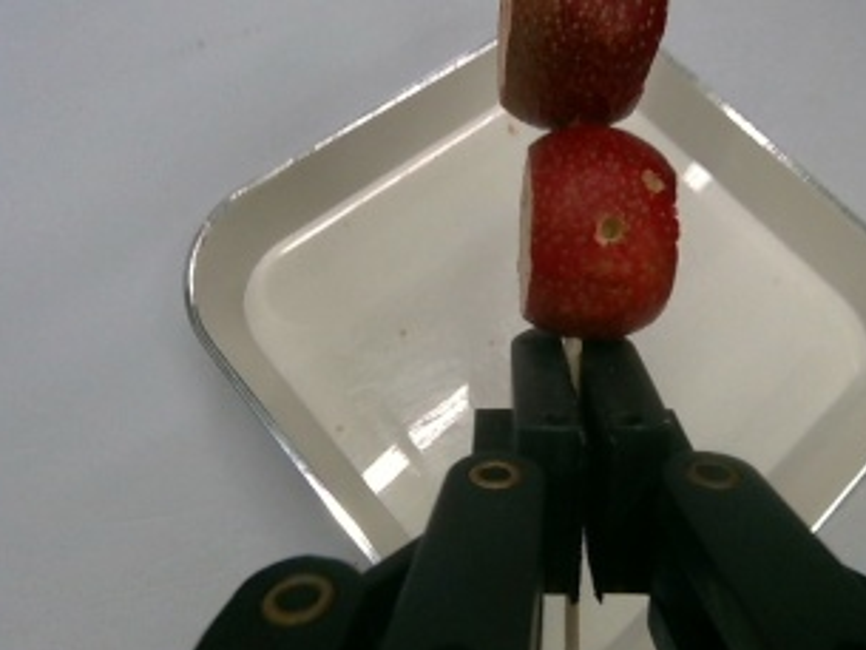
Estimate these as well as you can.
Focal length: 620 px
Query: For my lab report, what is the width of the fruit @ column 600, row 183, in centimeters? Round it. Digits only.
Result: 2
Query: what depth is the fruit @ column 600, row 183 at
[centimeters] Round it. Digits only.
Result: 9
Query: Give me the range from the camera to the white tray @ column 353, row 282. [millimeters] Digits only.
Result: 162
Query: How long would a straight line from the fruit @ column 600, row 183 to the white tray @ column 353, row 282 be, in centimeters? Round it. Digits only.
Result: 9
